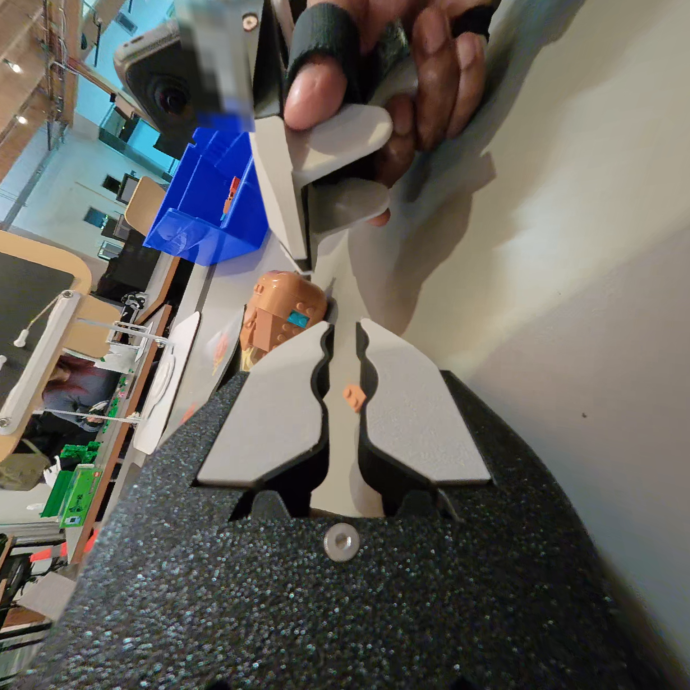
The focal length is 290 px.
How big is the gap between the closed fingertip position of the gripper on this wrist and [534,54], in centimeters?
17.7

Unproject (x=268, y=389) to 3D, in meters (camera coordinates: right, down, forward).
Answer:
(-0.023, 0.014, 0.088)

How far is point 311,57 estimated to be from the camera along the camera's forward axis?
0.109m

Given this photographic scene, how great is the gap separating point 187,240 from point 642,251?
466 mm

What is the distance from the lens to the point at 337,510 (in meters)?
0.149

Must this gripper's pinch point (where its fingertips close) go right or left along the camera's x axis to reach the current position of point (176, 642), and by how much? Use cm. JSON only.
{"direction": "left", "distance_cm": 2.2}

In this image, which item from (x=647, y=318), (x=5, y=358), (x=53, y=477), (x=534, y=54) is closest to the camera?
(x=647, y=318)

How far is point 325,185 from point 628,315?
14.7 centimetres

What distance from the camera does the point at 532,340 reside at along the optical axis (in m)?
0.110

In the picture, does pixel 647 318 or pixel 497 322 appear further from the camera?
pixel 497 322

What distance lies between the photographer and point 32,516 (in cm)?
446.8

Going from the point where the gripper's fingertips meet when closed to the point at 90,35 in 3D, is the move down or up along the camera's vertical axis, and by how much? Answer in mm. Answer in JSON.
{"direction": "up", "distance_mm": 5270}

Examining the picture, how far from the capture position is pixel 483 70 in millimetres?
144

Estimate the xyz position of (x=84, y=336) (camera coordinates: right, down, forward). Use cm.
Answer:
(-133.0, -4.1, 148.1)

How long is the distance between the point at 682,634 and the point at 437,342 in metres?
0.105

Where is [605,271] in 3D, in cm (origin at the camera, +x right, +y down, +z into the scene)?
(9.0, -2.6, 10.0)

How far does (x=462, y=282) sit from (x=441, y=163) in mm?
90

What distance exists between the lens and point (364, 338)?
11.5 cm

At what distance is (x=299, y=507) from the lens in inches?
6.50

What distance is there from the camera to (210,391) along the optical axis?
0.268 m

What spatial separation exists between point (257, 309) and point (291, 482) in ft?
0.461

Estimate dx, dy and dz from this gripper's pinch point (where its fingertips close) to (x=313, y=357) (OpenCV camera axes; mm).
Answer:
(-10, 14, -43)

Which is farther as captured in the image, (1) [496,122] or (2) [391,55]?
(1) [496,122]

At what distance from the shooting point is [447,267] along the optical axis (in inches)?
5.90

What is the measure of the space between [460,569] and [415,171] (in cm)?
21.5

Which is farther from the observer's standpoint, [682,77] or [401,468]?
[682,77]

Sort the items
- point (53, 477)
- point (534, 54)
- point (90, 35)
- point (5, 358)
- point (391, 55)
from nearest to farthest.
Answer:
1. point (391, 55)
2. point (534, 54)
3. point (5, 358)
4. point (53, 477)
5. point (90, 35)
